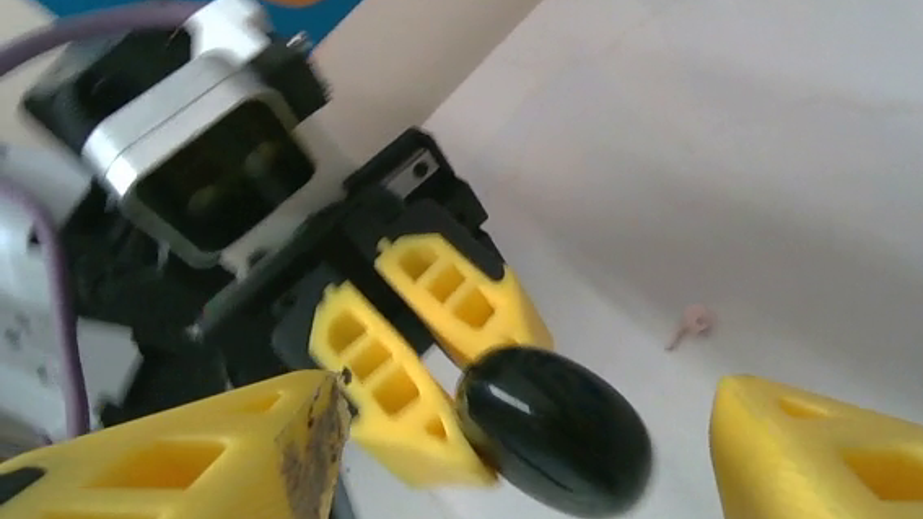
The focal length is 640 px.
As the gripper's camera sees it, which way, up or down, to aim at the glossy black charging case at x=552, y=431?
down

Quick one: lateral offset from the jaws to the pale pink earbud at x=697, y=324, in millimetres?
97 mm to the right

how much do we shift the wrist sideways to center the fingers on the glossy black charging case at x=552, y=431
Use millimetres.
6 mm to the right

Checking: how far is the pale pink earbud at x=697, y=324 from my camera right now, in millimetres?
358 mm

